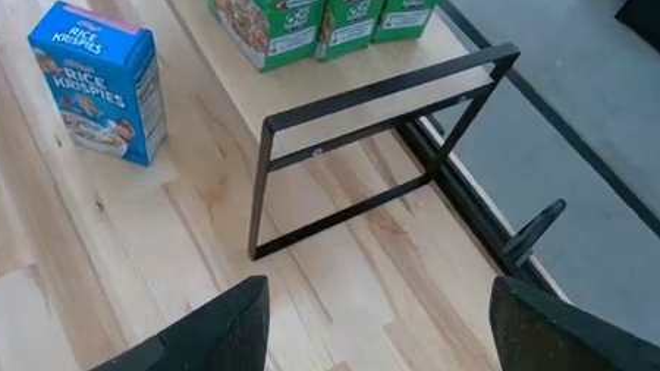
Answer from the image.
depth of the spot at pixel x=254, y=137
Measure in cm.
30 cm.
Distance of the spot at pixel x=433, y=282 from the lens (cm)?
43 cm.
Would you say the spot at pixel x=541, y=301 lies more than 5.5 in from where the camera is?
No.
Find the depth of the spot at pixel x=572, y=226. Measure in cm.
160 cm.
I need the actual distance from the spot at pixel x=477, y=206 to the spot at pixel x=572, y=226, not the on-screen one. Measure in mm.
1318 mm.
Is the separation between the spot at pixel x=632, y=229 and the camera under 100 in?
Yes.
